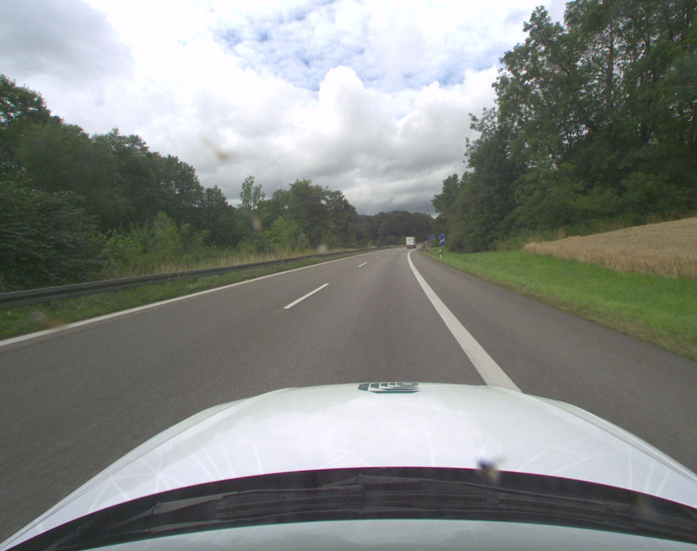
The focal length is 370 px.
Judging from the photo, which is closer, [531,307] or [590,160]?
[531,307]

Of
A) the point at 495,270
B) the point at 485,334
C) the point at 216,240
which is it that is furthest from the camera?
the point at 216,240

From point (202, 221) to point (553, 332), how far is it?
69192 millimetres

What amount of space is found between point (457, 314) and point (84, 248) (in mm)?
11810

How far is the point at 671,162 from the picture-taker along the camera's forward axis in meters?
26.3

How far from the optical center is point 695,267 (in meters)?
9.67

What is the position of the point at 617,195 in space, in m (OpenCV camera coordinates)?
(24.79, -7.16, 31.23)

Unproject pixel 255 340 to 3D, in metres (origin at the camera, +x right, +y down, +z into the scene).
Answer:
(-1.48, 1.03, 6.33)

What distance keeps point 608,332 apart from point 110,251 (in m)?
15.3

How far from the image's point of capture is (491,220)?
3843cm

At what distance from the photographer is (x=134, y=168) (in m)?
55.2

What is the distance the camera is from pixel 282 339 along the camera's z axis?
6281 mm

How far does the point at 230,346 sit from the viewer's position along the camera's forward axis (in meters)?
5.98

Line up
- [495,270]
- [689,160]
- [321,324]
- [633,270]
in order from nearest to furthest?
[321,324] < [633,270] < [495,270] < [689,160]

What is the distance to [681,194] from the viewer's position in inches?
947

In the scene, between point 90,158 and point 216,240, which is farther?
point 216,240

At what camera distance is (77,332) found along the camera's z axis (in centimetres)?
744

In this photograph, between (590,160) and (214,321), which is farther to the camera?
(590,160)

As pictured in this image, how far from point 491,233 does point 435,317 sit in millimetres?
33920

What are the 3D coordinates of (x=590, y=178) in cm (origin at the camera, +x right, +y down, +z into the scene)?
(2059, -810, 2891)

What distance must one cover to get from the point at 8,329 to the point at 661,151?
3631cm

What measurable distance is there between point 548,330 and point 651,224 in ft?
79.1

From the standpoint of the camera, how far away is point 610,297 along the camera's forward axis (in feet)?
27.4
